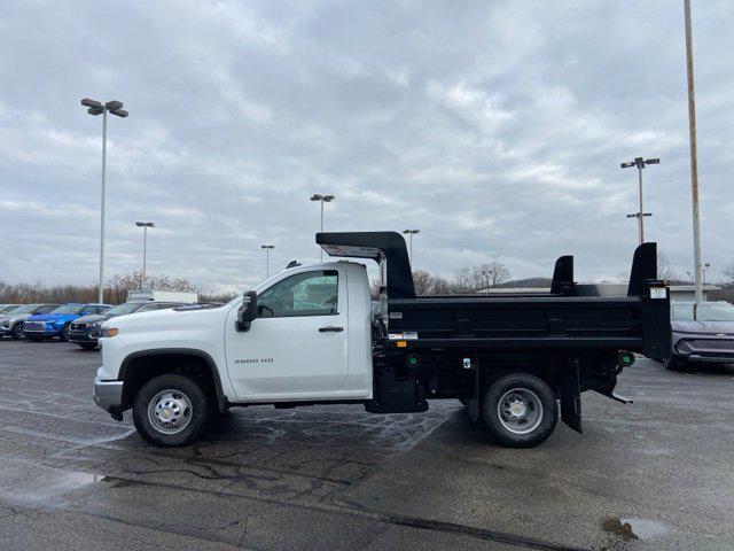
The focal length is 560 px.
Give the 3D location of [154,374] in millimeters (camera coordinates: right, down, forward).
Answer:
(-2572, 1199, 6734)

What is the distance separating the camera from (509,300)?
20.8ft

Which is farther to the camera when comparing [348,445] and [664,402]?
[664,402]

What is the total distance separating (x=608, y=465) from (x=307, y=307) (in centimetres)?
371

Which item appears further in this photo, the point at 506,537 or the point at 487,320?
the point at 487,320

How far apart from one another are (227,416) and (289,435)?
1504 millimetres

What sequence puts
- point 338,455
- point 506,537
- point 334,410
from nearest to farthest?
point 506,537
point 338,455
point 334,410

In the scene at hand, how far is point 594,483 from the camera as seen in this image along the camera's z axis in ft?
17.5

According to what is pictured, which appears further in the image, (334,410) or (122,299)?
(122,299)

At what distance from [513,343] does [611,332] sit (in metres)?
1.14

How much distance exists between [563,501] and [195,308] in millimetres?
4737

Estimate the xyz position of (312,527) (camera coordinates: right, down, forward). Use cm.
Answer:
(-42, 194, 429)

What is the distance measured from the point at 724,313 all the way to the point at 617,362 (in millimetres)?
9510

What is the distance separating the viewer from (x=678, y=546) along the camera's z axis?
13.0 feet

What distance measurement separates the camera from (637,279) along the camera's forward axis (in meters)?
6.83

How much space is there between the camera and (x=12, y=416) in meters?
8.32

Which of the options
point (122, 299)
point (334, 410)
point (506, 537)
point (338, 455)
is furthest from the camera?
point (122, 299)

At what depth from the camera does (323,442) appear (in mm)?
6832

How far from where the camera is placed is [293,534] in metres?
4.17

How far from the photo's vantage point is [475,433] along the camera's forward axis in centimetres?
723

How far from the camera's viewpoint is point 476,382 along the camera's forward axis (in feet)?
21.8

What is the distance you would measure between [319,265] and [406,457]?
8.00 ft

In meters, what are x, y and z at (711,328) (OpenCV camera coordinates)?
(8.01, 1.24, 12.95)
